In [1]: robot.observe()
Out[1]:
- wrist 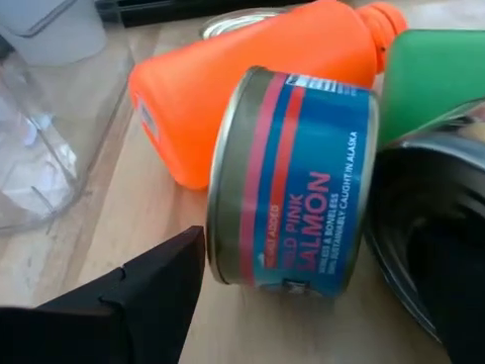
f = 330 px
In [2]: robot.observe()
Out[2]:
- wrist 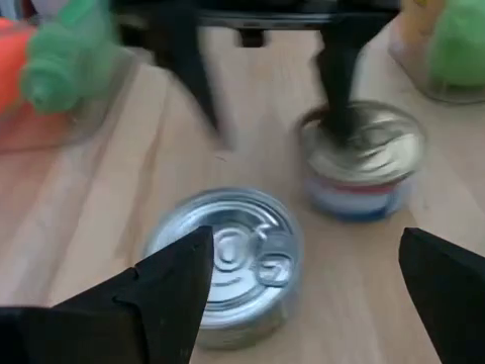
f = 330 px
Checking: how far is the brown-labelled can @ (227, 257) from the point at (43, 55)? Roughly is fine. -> 25 centimeters.
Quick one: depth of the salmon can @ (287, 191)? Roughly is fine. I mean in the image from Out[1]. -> 9 centimeters.
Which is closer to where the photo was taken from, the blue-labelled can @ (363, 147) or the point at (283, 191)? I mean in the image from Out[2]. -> The blue-labelled can @ (363, 147).
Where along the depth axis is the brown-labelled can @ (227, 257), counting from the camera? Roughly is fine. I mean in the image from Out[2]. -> 17 centimeters.
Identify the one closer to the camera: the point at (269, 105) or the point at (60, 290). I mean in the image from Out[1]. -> The point at (269, 105).
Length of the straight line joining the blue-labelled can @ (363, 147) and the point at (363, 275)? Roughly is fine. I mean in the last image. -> 8 centimeters.
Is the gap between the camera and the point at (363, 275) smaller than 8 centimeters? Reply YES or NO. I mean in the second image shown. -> NO.
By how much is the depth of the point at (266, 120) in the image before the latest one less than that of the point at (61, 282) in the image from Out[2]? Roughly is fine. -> 12 centimeters.
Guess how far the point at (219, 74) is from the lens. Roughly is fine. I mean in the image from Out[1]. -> 15 centimeters.
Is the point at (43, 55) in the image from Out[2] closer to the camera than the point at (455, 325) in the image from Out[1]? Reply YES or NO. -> NO.
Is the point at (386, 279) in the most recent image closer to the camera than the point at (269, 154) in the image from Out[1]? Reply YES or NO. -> NO.
